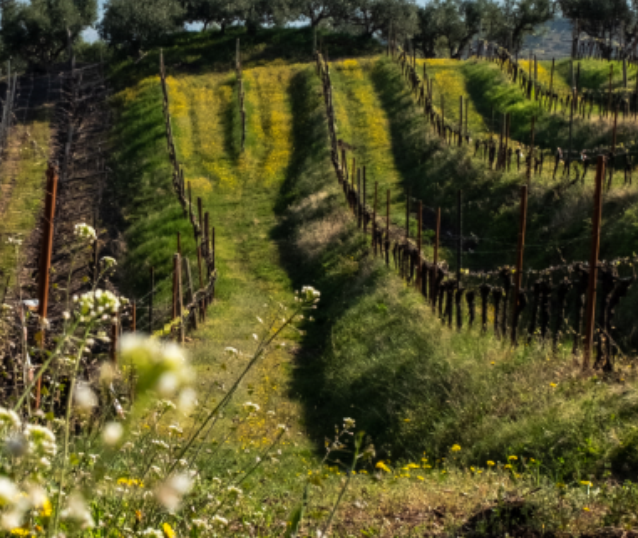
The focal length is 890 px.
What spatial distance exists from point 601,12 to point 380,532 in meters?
55.4

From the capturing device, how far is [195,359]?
48.6 ft

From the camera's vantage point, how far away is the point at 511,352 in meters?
11.7

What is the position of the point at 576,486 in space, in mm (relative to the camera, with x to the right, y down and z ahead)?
(1815, 1544, 6489)

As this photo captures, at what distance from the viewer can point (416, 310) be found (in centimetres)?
1585

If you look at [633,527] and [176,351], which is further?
[633,527]

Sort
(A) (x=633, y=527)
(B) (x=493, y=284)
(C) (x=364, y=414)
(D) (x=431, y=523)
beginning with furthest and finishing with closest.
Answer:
1. (B) (x=493, y=284)
2. (C) (x=364, y=414)
3. (D) (x=431, y=523)
4. (A) (x=633, y=527)

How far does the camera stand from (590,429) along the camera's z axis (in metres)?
8.24

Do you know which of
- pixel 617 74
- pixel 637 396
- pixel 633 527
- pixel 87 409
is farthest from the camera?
pixel 617 74

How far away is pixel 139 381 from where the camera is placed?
960 mm

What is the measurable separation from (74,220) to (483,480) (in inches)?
941

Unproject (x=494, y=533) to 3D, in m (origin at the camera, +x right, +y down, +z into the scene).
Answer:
(1.06, 1.61, 5.52)

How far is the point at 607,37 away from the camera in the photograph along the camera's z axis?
199 feet

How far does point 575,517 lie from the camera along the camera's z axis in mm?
5434

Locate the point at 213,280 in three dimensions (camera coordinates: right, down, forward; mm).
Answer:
(-2587, 286, 21601)

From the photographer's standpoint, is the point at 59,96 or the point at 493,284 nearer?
the point at 493,284

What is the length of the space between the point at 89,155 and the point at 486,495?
33147 millimetres

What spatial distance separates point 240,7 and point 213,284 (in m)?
45.1

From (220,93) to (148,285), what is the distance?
22.7 m

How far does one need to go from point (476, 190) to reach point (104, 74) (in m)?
35.1

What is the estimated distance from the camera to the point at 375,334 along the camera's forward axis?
15.6 metres

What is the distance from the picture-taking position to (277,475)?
28.3 feet

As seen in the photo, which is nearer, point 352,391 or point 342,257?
point 352,391
